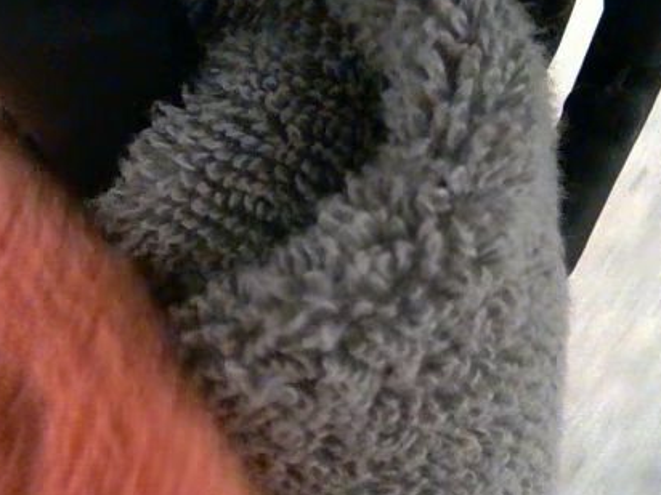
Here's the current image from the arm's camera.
What's the as-the-crow-flies distance from the surface at x=567, y=88 to the surface at x=584, y=261?
Answer:
Approx. 15 cm
Let me know the depth of the surface at x=567, y=88.
Answer:
Approx. 53 cm
What's the range from the camera to the surface at x=576, y=303?
Answer:
Approx. 48 cm
